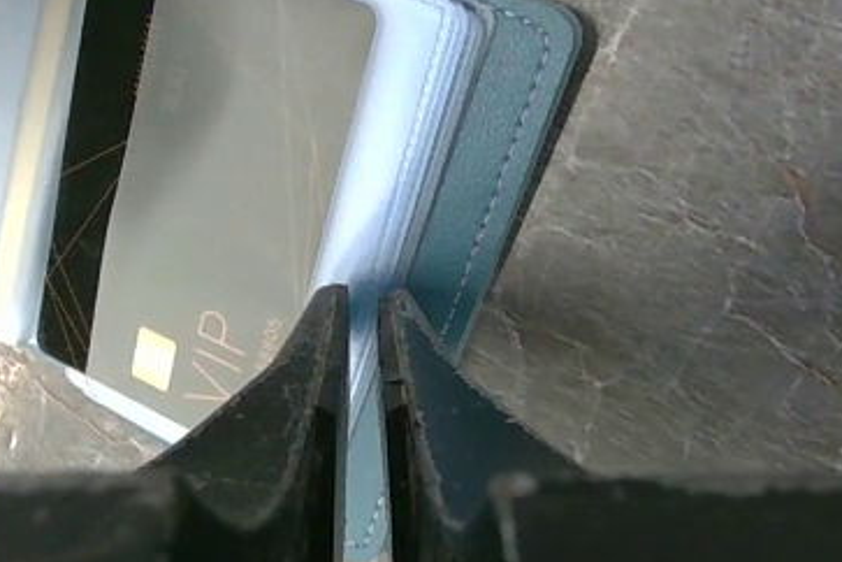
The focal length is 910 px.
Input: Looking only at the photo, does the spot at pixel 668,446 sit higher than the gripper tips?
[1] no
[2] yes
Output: 1
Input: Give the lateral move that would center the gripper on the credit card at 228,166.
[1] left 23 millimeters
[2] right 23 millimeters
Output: 1
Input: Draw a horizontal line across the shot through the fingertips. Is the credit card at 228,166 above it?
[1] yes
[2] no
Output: 1
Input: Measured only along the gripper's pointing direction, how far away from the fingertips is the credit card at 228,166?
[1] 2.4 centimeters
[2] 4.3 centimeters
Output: 1
